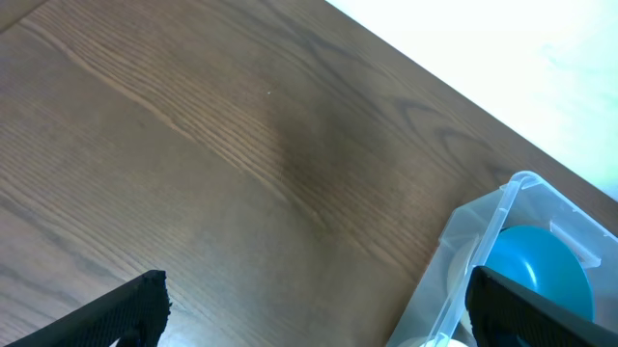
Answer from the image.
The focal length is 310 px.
Query: Pixel (379,53) is how far from pixel (258,27)?
Options: 35.6 inches | 17.3 inches | 4.1 inches | 8.4 inches
Result: 8.4 inches
Query: Is pixel (258,27) nearer to the camera than pixel (166,166), or the other way round?
Options: pixel (166,166) | pixel (258,27)
Result: pixel (166,166)
Query: From the camera, how far is pixel (520,297)?
Options: 12.9 inches | 27.6 inches | 2.8 inches | 6.0 inches
Result: 2.8 inches
Query: Checking: how far is pixel (210,307) from my camera right now?
Options: 10.3 inches | 15.2 inches
Result: 15.2 inches
